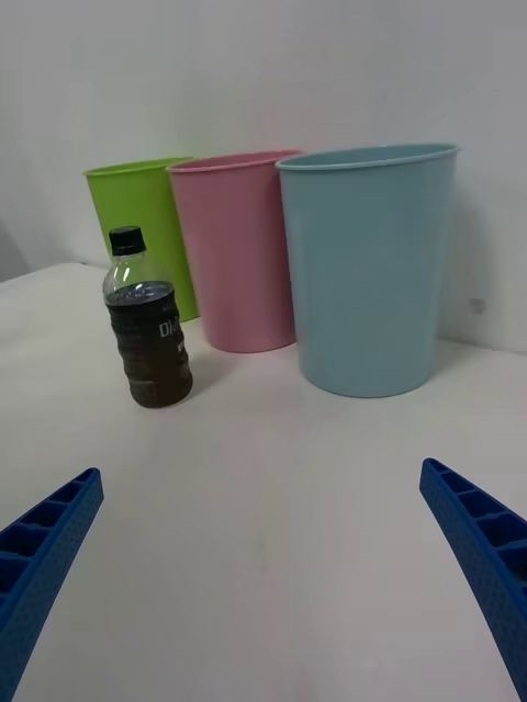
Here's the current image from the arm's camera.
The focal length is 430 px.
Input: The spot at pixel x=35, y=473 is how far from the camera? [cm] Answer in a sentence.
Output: In camera coordinates, the spot at pixel x=35, y=473 has a depth of 39.0 cm.
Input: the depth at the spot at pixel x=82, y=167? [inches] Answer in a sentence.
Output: The z-distance from the camera to the spot at pixel x=82, y=167 is 33.9 in.
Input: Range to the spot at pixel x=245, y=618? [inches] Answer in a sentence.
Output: The estimated depth of the spot at pixel x=245, y=618 from the camera is 10.0 in.
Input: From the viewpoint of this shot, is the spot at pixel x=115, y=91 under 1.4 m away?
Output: Yes.
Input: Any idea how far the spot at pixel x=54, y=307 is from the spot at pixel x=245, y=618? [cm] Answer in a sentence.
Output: Between the spot at pixel x=54, y=307 and the spot at pixel x=245, y=618, the distance is 68.6 cm.
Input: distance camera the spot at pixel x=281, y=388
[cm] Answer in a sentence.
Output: The distance between the lens and the spot at pixel x=281, y=388 is 46.9 cm.
